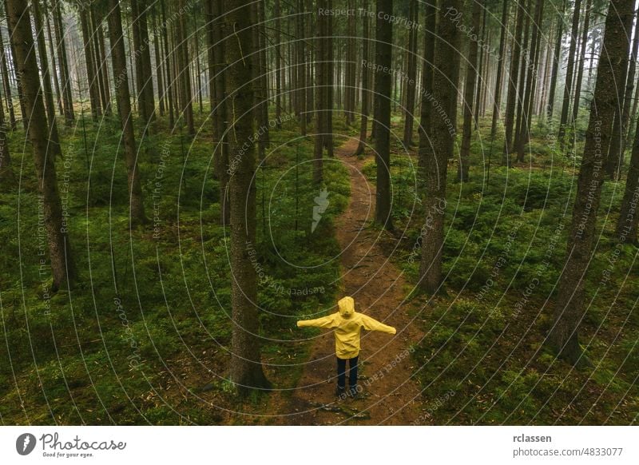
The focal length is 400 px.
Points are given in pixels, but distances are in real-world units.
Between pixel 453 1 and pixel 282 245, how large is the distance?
7800mm

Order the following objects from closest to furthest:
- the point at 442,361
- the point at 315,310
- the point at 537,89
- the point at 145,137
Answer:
1. the point at 442,361
2. the point at 315,310
3. the point at 145,137
4. the point at 537,89

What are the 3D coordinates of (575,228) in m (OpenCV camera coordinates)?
(5.30, -0.09, 8.34)

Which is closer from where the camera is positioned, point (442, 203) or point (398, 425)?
point (398, 425)

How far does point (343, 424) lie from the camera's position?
278 inches

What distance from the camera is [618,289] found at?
39.3 ft

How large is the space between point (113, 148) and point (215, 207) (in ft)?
17.3

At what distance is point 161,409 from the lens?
7.07 metres

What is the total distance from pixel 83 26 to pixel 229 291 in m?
23.4

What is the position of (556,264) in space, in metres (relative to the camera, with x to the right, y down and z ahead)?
(7.45, 0.99, 12.68)

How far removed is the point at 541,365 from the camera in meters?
8.69

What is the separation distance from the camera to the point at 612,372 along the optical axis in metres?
8.72

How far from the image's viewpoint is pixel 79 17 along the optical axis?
28531mm

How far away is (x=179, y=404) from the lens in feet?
23.8

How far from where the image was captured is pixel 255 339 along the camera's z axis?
7.43m

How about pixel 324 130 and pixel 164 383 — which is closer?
pixel 164 383

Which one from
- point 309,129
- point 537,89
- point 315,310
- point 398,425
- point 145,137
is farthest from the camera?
point 537,89

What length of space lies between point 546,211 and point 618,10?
33.7 feet

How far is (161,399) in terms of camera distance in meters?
7.33

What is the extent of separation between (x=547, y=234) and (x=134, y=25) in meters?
18.2

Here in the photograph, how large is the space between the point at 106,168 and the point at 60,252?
26.4 feet

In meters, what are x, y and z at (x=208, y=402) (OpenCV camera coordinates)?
(-2.02, 3.10, 7.37)

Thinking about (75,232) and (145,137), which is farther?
(145,137)
